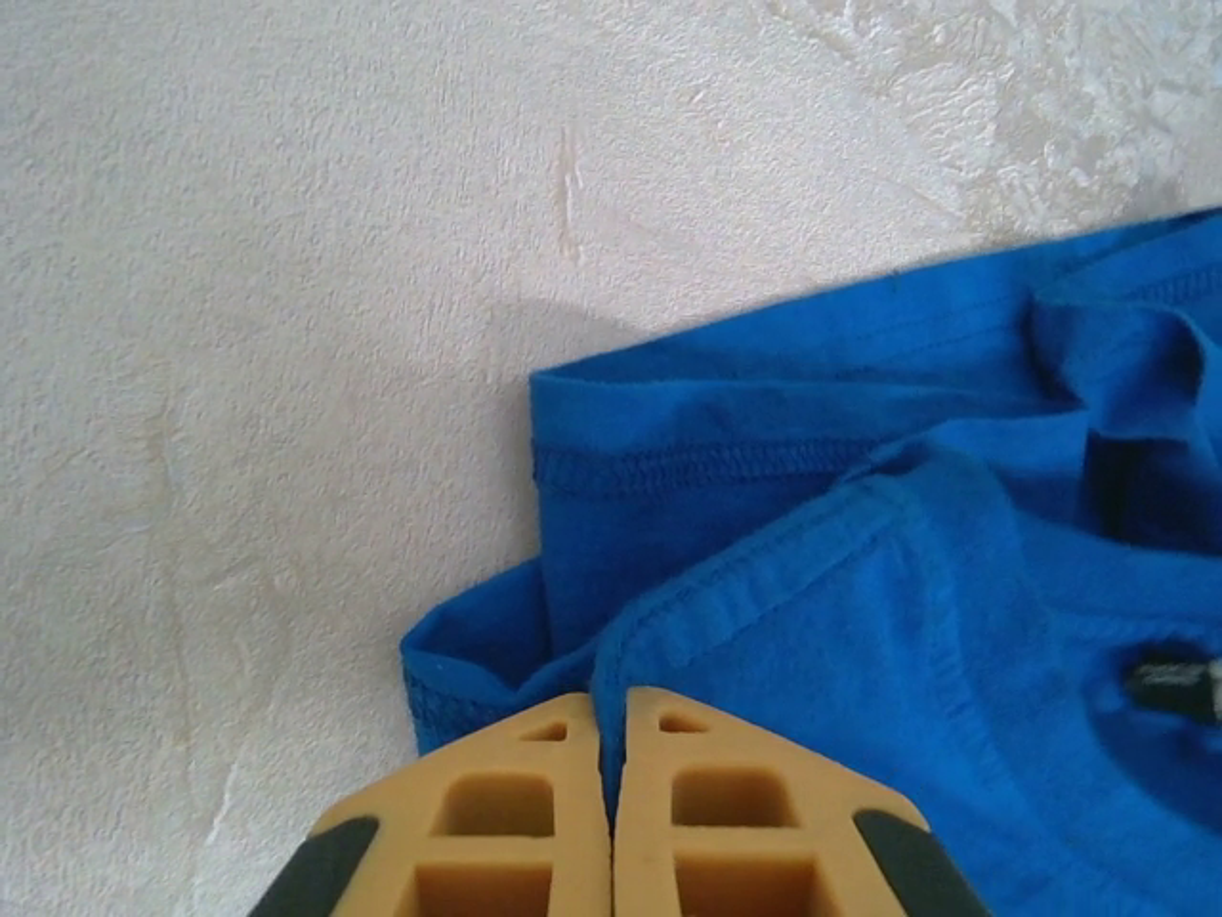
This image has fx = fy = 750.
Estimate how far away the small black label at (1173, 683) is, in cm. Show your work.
Physical span ≈ 1.1 cm
Endpoints: (1173, 661), (1173, 711)
Apparent span = 711 − 661 = 50 px
Depth = focal length × physical span ÷ apparent span = 750 × 1.1 ÷ 50 = 16.5 cm
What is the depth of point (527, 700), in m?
0.105
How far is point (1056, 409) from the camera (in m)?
0.166
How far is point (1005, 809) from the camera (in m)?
0.150
